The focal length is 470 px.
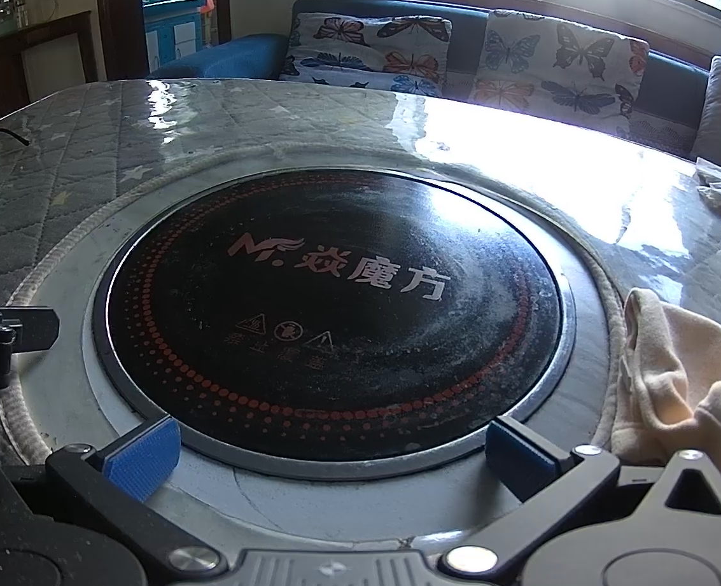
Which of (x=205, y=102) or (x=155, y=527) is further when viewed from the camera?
(x=205, y=102)

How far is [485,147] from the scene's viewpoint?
37.4cm

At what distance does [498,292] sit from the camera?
0.220 metres

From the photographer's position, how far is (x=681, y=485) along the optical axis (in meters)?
0.071

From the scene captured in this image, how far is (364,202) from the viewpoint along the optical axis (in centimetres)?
28.7

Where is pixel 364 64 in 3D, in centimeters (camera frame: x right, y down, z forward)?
(2.3, -83.5, 159.1)

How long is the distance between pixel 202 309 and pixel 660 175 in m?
0.414

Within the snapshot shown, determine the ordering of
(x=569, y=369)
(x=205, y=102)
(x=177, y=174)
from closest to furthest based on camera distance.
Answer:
1. (x=569, y=369)
2. (x=177, y=174)
3. (x=205, y=102)

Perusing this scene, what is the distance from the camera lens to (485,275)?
0.755 feet

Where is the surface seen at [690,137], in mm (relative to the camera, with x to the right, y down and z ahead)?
(1276, -599, 1420)

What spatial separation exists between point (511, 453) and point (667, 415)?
2.36 inches

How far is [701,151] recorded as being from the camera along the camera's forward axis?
1357mm

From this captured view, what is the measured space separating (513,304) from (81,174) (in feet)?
1.069

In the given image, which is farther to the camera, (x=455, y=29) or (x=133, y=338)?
(x=455, y=29)

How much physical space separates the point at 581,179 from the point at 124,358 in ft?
1.107

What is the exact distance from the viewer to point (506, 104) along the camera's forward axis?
1519mm

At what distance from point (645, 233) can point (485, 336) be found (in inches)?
6.85

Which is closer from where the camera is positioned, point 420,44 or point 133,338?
point 133,338

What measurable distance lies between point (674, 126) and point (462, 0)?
1042 mm

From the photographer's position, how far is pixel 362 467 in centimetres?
14.4

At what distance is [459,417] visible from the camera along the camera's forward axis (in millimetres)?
162

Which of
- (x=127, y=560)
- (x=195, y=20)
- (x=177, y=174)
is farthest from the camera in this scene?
(x=195, y=20)

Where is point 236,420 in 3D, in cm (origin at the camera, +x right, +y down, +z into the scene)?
(-4.3, 4.4, 15.6)
